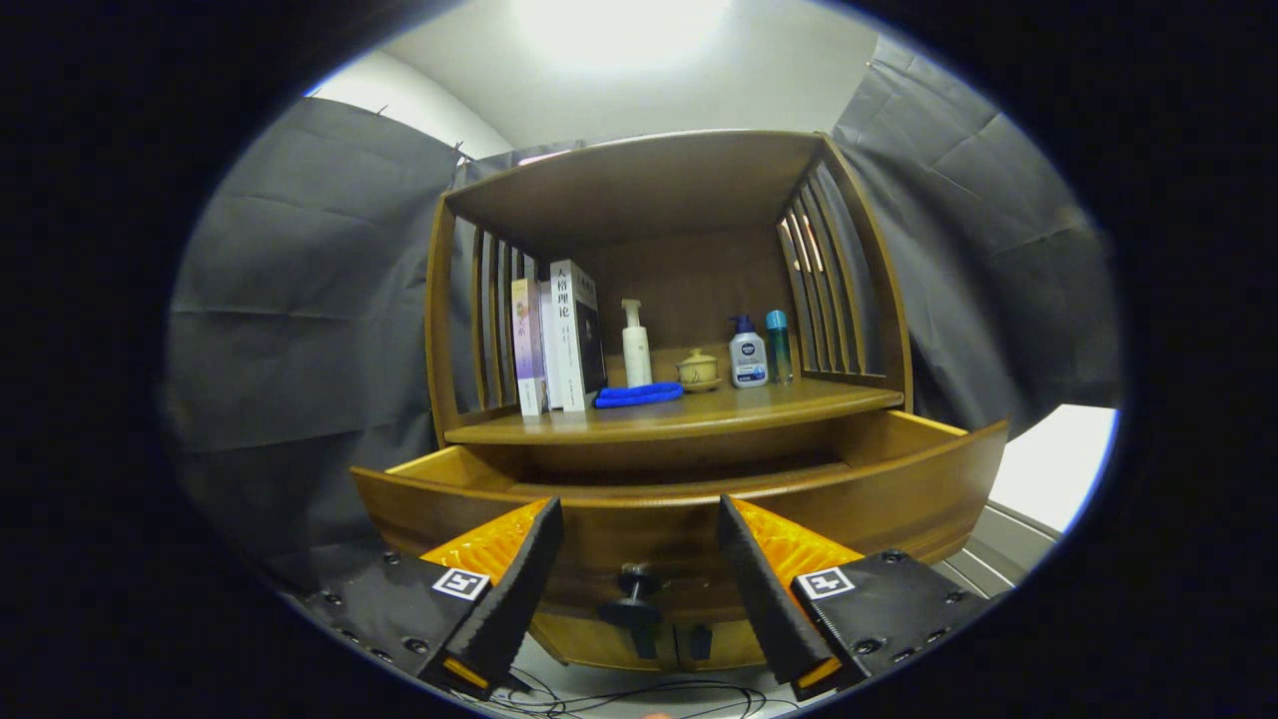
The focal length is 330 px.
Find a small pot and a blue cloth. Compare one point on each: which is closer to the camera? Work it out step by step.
Small pot: pixel (699, 367), depth ≈ 55.5 cm
Blue cloth: pixel (667, 390), depth ≈ 50.1 cm
Compare the depths: 50.1 < 55.5
Closer to the camera: blue cloth
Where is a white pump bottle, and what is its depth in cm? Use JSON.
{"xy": [632, 336], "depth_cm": 56.0}
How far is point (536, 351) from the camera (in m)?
0.495
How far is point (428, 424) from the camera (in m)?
0.838
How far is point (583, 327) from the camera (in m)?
0.534
